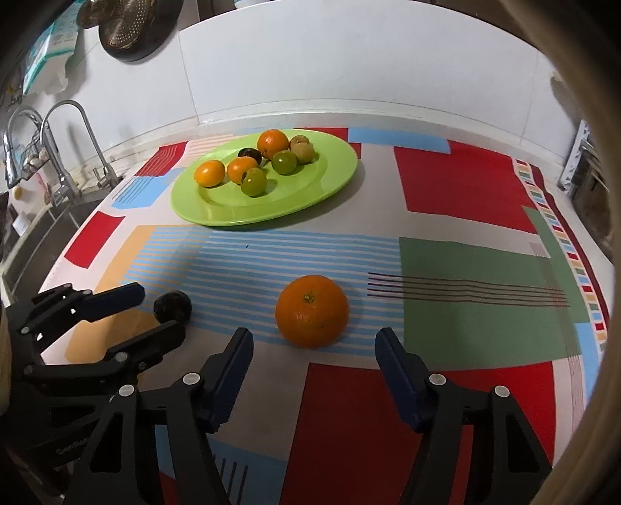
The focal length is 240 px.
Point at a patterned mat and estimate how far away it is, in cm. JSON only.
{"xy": [466, 186], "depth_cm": 23.9}
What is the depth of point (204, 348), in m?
0.140
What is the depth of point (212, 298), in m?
0.165
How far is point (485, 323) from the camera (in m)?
0.135
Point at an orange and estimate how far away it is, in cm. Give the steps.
Position in the image: (312, 310)
Edge pixels: (274, 312), (349, 312)
Size in pixels = 349 − 274 = 75 px
Real size ≈ 4.0 cm
Depth = focal length × real size / size in pixels = 240 × 4.0 / 75 = 12.8 cm
